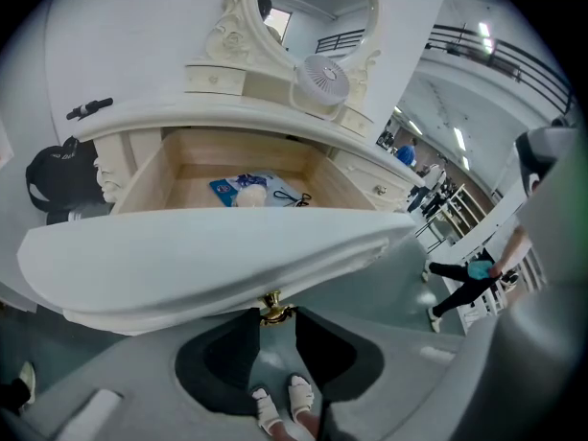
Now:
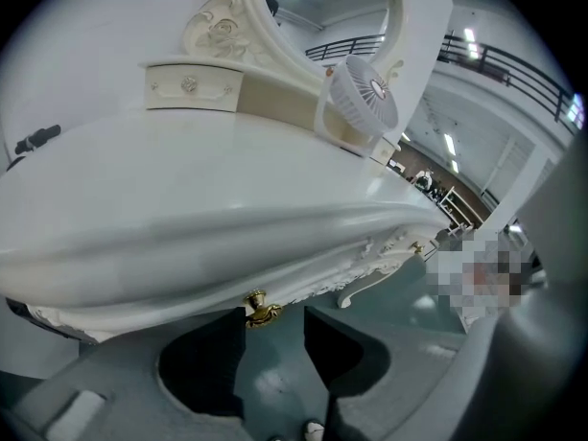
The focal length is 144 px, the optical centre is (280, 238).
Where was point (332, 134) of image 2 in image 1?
[299, 105]
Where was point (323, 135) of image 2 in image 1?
[294, 106]
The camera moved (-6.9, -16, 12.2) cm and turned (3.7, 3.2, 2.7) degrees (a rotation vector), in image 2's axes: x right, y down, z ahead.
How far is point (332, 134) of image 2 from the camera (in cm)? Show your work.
Match in image 1: (299, 105)
Lens distortion: too large to triangulate
Depth by eye: about 19.9 cm
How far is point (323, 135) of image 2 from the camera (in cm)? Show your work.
Match in image 1: (294, 106)
Lens distortion: too large to triangulate
Depth by eye: about 20.4 cm
